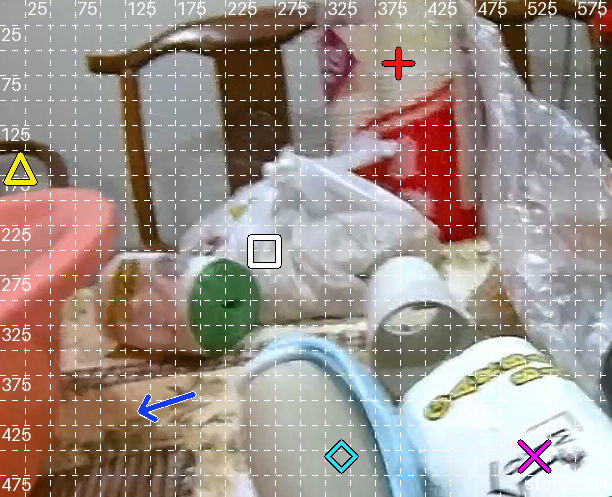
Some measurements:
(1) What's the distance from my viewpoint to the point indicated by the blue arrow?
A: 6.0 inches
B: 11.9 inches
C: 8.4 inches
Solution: B
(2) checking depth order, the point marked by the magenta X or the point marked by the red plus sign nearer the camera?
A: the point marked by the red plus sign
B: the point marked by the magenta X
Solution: B
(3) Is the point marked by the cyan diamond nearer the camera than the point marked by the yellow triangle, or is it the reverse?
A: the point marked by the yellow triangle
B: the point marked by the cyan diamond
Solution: B
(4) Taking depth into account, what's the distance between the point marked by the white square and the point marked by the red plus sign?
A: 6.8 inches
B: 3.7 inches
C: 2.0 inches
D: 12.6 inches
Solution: A
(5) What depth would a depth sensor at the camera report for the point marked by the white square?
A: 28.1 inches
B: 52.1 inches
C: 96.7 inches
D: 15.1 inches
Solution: D
